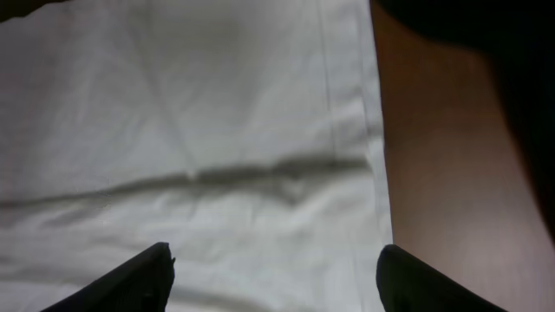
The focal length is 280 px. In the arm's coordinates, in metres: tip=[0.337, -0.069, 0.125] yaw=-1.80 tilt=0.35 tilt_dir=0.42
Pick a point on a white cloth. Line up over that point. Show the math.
White cloth: at (195, 103)
Going straight down, the gripper lands at: (312, 175)
Offset right in the image ≈ -0.098 m
Offset up in the image ≈ 0.056 m
Image right, in the arm's axes = (cos(yaw), sin(yaw)) = (cos(-1.80), sin(-1.80)) = (-0.227, -0.974)
Image up, in the arm's axes = (-sin(yaw), cos(yaw)) = (0.974, -0.227)
Move = offset right × image right + offset up × image up = -0.098 × (-0.227, -0.974) + 0.056 × (0.974, -0.227) = (0.077, 0.083) m
Target = tip + move = (0.337, -0.069) + (0.077, 0.083) = (0.414, 0.014) m
Distance to move = √(0.077² + 0.083²) = 0.113 m
Lined up to begin with (within 0.02 m)? 0.113 ≥ 0.02, so no
